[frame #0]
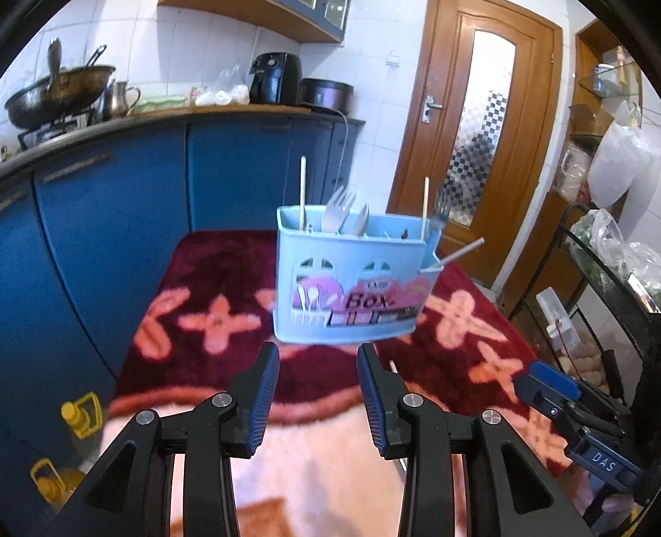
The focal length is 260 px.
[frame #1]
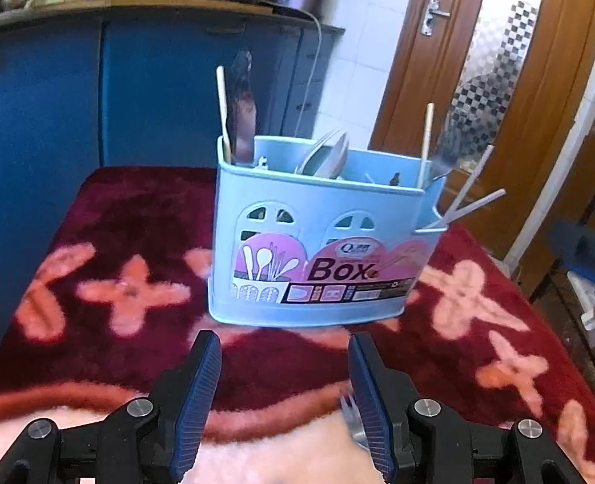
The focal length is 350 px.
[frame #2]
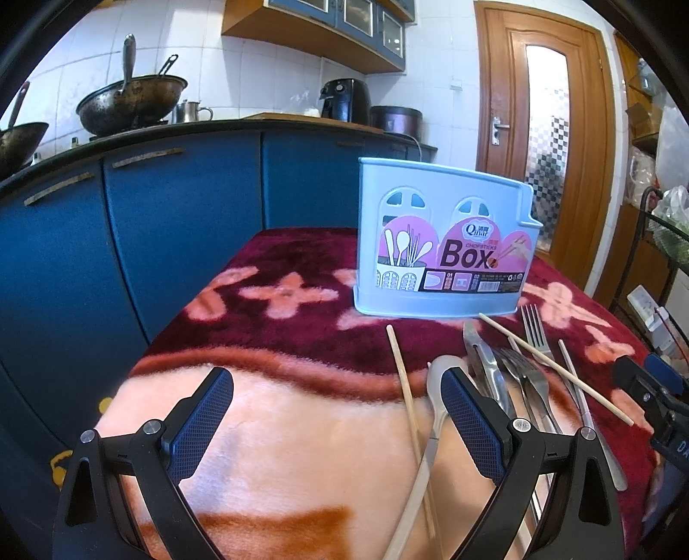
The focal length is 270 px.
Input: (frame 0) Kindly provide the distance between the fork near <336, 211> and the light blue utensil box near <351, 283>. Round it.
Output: Close to 8cm.
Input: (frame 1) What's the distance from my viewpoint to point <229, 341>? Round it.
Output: It's roughly 27cm from the lens.
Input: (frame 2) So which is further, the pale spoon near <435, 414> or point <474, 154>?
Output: Point <474, 154> is further away.
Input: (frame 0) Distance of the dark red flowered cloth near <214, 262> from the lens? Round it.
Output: Its depth is about 41cm.
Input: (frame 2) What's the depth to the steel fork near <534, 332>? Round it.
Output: It's roughly 20cm from the lens.
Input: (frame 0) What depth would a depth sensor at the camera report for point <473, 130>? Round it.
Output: Estimated at 122cm.
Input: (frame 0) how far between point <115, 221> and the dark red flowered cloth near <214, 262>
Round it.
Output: Looks like 27cm.
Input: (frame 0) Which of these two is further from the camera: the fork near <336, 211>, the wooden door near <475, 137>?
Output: My answer is the wooden door.
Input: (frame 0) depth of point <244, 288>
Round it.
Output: Approximately 37cm.
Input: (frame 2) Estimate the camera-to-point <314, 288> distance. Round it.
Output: I'd estimate 29cm.
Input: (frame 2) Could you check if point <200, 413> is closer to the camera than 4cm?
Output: No.
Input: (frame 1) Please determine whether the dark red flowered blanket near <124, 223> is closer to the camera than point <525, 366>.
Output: No.
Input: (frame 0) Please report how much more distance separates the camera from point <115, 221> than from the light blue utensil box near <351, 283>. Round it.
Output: 15cm more distance.
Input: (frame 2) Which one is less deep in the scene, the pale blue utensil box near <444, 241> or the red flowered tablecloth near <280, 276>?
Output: The pale blue utensil box is closest.
